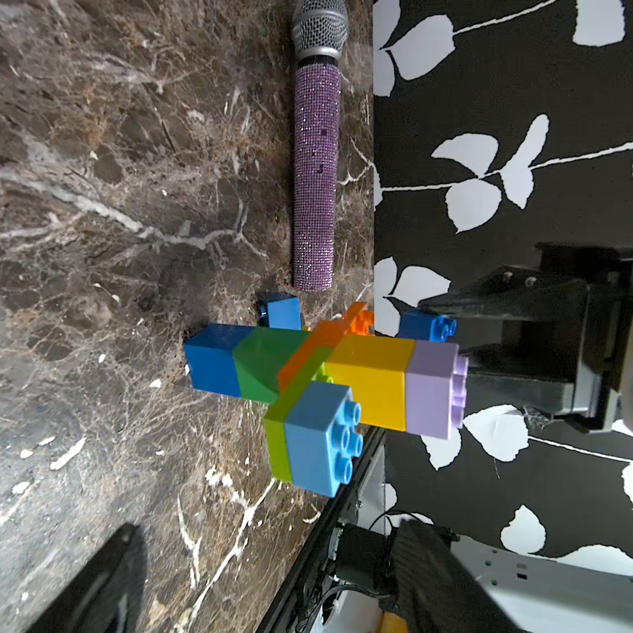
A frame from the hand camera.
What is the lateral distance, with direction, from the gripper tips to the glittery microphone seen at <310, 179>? Right: 4.0 centimetres.
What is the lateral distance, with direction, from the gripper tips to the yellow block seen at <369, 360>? Right: 5.2 centimetres.
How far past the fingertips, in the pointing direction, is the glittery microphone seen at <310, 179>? 29.2 centimetres.
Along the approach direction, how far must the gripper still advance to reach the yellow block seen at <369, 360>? 9.7 centimetres.
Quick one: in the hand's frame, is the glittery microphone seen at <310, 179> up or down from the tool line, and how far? Up: 4.5 centimetres.
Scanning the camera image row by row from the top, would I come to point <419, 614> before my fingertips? No.
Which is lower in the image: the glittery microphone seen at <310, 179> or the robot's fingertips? The robot's fingertips.
